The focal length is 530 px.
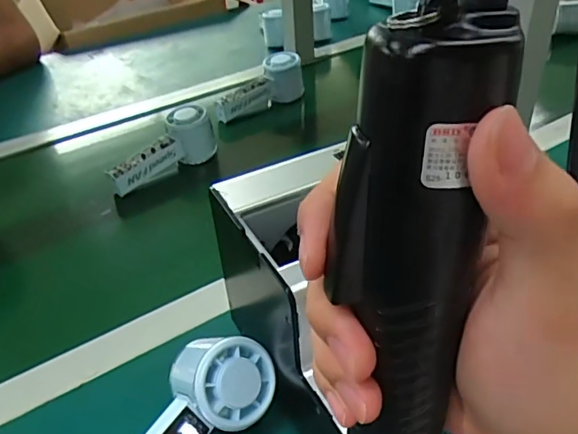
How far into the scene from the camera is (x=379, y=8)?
44.89 inches

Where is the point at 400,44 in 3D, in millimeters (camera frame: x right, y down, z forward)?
(25, -39, 120)

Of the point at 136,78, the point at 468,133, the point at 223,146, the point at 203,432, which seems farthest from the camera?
the point at 136,78

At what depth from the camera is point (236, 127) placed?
0.784m

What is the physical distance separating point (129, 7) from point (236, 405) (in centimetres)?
148.8

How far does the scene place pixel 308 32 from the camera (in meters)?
0.938

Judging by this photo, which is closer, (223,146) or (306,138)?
(223,146)

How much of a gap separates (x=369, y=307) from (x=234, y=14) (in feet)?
3.625

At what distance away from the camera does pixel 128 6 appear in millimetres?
1554

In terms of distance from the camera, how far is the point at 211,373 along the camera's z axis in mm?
346

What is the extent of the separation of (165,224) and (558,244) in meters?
0.592

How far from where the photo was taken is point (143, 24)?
115.1 cm

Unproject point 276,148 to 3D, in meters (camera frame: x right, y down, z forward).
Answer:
(-0.019, -0.103, 0.800)

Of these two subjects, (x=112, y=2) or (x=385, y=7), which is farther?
(x=112, y=2)

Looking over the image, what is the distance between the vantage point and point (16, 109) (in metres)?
1.085

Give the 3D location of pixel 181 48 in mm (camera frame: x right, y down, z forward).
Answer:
(-213, -334, 1047)

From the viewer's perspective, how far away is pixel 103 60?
1.005 m

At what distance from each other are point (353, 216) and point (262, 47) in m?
0.926

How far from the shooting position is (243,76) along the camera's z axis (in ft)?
2.768

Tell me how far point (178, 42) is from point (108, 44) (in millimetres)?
142

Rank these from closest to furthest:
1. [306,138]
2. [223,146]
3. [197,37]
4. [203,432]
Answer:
[203,432], [223,146], [306,138], [197,37]

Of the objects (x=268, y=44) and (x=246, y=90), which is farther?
(x=268, y=44)

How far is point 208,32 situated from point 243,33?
2.91 inches
